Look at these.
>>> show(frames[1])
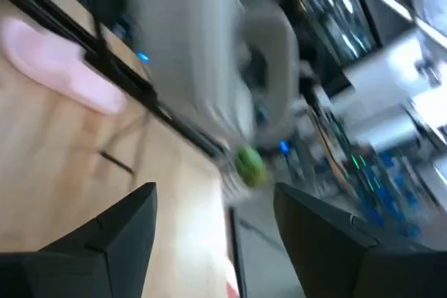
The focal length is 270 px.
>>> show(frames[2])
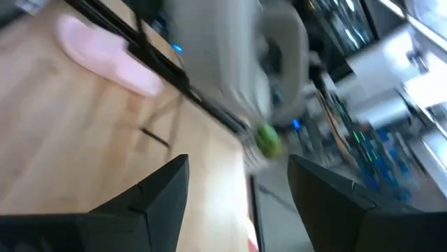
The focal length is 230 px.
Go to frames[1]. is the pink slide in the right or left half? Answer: Left.
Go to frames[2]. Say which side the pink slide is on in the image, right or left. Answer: Left.
